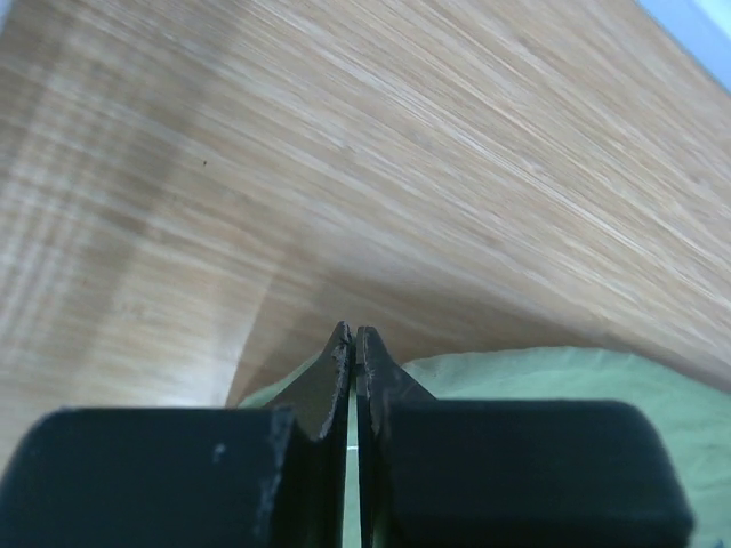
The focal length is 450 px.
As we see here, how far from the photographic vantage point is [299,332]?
0.219 m

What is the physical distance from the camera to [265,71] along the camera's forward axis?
18.9cm

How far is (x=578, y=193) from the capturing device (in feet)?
0.840

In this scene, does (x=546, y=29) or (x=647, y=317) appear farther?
(x=647, y=317)

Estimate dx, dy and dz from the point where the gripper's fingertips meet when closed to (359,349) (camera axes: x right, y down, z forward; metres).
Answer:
(0.001, 0.001, -0.031)

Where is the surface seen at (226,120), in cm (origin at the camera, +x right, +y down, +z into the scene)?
(-5.9, -6.6, 18.8)

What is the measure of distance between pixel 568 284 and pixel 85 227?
25.2 centimetres

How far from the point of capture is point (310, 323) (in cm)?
22.0

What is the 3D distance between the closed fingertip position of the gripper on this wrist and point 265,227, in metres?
0.079

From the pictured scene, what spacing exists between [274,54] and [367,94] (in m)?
0.044

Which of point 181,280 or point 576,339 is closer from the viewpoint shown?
point 181,280

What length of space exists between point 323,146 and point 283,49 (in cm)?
4.3

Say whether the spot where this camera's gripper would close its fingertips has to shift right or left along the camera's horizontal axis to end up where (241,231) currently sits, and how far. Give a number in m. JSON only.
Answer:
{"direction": "left", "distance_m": 0.052}

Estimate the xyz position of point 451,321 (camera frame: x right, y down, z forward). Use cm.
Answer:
(4.7, 2.5, 24.6)

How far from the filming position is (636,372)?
27.8cm

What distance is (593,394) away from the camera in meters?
0.272

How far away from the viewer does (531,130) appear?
0.237 meters

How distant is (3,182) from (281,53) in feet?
0.390

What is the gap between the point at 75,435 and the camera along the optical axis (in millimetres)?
32

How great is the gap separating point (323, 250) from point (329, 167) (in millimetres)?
39

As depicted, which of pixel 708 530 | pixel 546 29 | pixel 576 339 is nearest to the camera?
pixel 546 29

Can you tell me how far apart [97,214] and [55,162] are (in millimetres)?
24

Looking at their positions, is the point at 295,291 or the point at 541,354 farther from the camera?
the point at 541,354

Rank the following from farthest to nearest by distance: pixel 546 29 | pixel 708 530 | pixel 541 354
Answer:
pixel 708 530 → pixel 541 354 → pixel 546 29

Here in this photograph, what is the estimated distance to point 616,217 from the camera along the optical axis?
269 mm

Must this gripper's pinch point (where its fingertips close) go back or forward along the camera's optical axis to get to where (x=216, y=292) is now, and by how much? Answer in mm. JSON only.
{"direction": "forward", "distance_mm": 53}

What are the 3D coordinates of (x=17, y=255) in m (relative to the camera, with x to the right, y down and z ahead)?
(-0.137, -0.008, 0.174)
